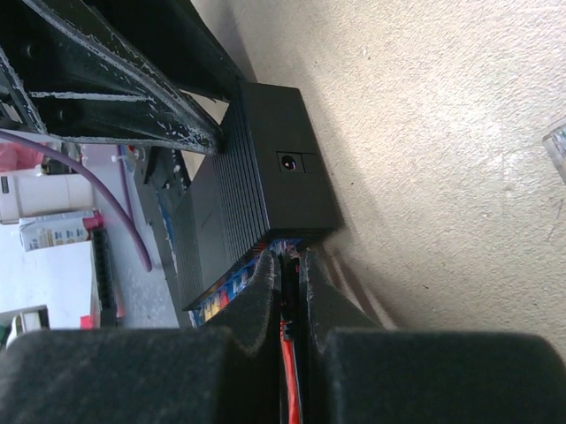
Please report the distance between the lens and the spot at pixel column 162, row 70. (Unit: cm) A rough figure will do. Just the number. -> 20
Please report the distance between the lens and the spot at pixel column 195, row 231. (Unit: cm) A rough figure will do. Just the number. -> 20
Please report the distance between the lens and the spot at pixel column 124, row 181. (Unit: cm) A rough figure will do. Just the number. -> 49
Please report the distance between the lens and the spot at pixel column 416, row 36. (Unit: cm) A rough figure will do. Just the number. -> 11
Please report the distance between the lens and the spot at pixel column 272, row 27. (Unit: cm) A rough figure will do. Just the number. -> 18
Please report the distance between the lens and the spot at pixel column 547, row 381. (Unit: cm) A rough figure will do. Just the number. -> 3
